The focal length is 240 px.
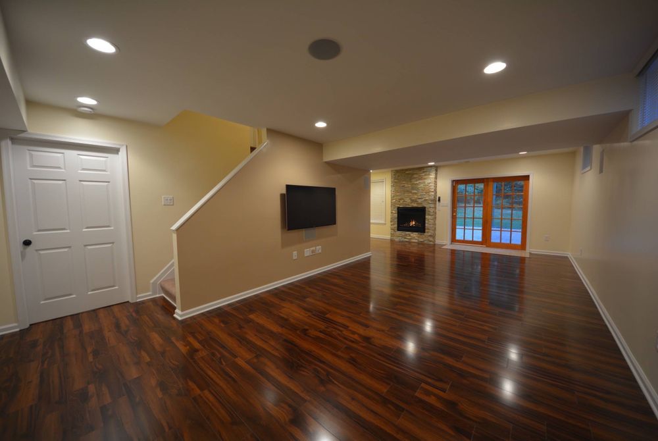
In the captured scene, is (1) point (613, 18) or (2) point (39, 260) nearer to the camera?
(1) point (613, 18)

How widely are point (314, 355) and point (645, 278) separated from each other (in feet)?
8.42

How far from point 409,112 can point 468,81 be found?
2.64 feet

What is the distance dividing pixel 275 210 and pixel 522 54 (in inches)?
125

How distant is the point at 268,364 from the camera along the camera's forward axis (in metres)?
1.96

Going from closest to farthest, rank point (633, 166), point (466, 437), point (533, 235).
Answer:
point (466, 437), point (633, 166), point (533, 235)

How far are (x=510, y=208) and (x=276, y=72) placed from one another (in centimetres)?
671

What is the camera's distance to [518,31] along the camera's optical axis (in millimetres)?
1543

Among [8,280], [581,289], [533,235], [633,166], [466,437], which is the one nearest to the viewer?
[466,437]

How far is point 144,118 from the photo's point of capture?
9.93ft

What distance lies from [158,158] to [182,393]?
2.99m

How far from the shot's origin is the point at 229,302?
10.3ft

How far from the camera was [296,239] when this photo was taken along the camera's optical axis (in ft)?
13.3

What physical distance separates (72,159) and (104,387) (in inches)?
103

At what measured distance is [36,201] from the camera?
2605 millimetres

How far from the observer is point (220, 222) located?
3.06 meters

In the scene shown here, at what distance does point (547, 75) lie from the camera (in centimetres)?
207

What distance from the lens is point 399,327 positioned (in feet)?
8.16

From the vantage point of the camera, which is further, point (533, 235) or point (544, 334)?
point (533, 235)

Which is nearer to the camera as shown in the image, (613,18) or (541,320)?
(613,18)

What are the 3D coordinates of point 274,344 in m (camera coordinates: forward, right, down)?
(2.23, -0.52, 1.16)

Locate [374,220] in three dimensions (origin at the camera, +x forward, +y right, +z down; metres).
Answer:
(8.51, 1.64, -0.01)

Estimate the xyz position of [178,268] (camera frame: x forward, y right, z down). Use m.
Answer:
(2.70, -1.71, 0.55)
